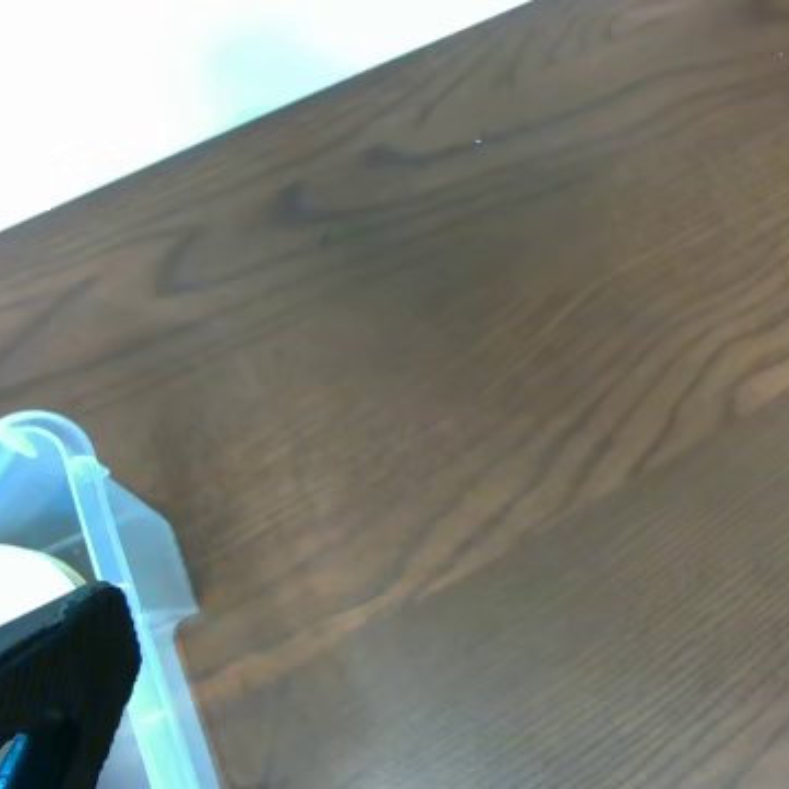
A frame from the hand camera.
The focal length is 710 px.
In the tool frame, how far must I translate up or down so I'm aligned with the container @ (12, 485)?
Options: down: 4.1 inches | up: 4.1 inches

down: 4.1 inches

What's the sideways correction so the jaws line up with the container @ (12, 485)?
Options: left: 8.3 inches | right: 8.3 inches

left: 8.3 inches

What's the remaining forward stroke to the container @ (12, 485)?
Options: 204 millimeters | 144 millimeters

204 millimeters

